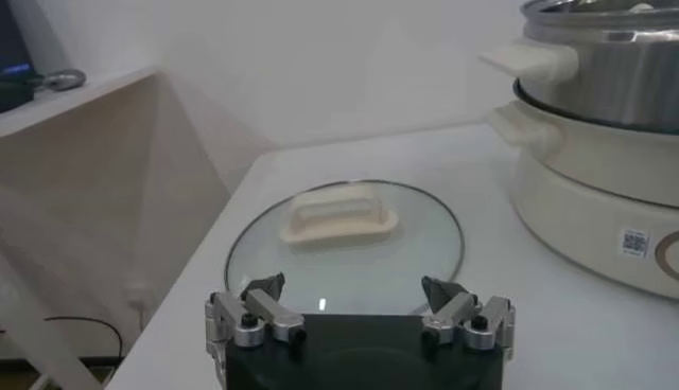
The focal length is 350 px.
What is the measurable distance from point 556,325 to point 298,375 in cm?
25.6

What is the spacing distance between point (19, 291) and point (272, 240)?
3.350 feet

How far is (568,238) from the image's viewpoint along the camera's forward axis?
1.043ft

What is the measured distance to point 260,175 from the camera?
63.4 centimetres

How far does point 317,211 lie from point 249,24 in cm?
41.2

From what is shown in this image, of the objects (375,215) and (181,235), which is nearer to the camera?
(375,215)

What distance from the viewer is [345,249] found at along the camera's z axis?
407 millimetres

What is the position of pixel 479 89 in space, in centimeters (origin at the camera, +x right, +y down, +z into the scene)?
(24.8, -19.3, 62.6)

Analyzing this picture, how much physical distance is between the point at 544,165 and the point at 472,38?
0.358 m

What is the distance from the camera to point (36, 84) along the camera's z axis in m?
0.556

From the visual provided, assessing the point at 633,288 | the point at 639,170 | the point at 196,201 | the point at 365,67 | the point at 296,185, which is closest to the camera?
the point at 639,170

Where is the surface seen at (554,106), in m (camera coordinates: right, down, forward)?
(0.173, -0.074, 0.282)

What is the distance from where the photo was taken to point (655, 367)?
245mm

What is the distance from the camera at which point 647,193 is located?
0.248 metres

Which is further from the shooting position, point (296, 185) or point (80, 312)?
point (80, 312)

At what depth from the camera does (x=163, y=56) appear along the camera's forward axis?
25.83 inches

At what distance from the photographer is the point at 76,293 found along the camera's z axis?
1.037m

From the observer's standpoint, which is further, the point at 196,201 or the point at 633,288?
the point at 196,201

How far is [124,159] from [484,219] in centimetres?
76.3

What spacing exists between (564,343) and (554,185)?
5.26 inches

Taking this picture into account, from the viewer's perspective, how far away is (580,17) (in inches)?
9.22

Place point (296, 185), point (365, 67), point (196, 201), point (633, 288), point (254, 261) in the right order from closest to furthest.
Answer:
1. point (633, 288)
2. point (254, 261)
3. point (296, 185)
4. point (365, 67)
5. point (196, 201)

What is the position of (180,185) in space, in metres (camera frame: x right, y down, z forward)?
(-0.370, -0.025, 0.802)
